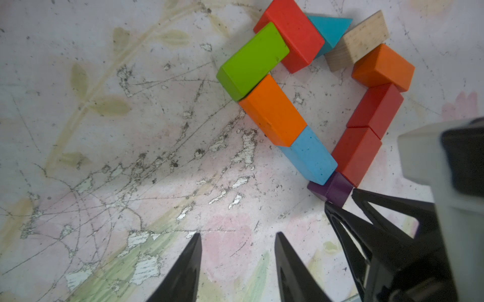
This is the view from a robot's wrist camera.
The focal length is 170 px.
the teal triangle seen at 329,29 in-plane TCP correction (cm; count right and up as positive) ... 9, 11
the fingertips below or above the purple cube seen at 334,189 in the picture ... below
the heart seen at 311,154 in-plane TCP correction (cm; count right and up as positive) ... 7, 1
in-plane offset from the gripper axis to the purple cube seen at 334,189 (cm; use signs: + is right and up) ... 10, -3
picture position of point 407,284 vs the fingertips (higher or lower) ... lower
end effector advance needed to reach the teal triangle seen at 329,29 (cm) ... 13
